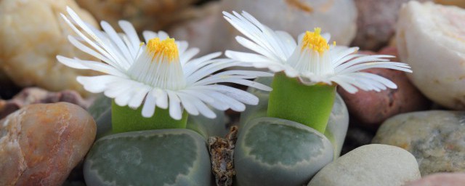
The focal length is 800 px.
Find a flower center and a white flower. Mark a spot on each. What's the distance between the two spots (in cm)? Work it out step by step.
Flower center: at (159, 65), depth ≈ 12.0 cm
White flower: at (157, 71), depth ≈ 12.0 cm
Gap in the image plane ≈ 0.1 cm
Depth gap = 12.0 − 12.0 = 0.0 cm
Distance = √(gap in the image plane² + depth gap²) = √(0.1² + 0.0²) = 0.1 cm
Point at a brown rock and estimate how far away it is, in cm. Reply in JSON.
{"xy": [384, 99], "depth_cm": 14.4}
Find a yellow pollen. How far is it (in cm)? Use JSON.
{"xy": [163, 49], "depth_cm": 12.0}
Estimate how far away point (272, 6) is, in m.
0.16
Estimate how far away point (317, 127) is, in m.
0.12
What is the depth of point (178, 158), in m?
0.12
